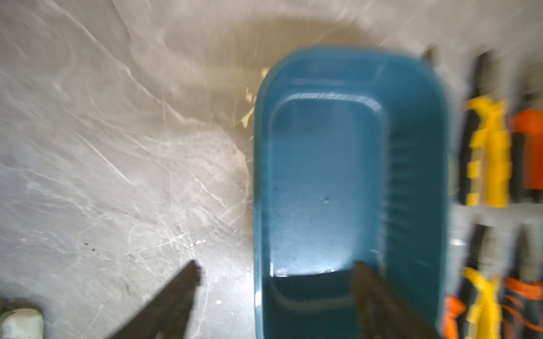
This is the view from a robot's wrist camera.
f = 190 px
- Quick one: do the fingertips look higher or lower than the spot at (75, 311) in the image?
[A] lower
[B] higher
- B
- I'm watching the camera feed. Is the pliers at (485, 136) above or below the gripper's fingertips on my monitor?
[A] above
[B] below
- A
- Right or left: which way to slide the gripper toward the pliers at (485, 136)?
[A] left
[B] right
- B
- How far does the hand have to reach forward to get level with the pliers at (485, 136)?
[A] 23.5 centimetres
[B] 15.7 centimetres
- B
